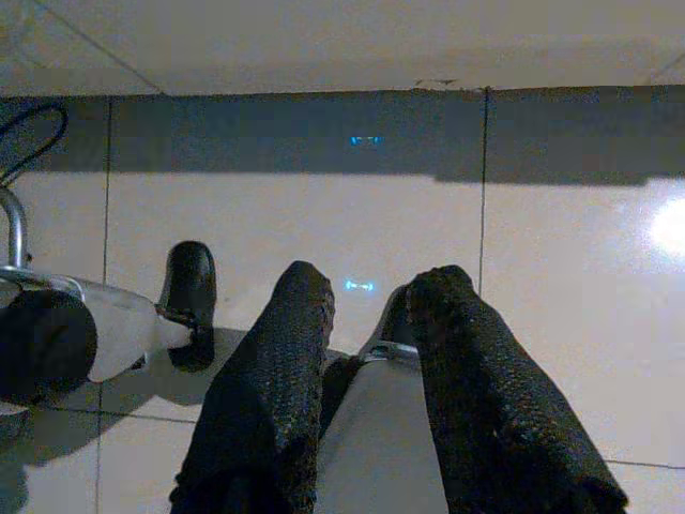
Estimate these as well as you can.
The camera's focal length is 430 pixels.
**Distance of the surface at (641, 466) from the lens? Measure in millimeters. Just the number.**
555

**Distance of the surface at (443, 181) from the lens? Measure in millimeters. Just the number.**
593

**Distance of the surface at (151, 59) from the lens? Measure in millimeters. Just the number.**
481

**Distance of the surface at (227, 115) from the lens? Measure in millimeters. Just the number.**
635

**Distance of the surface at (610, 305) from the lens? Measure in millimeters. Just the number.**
564

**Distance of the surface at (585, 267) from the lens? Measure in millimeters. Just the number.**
568

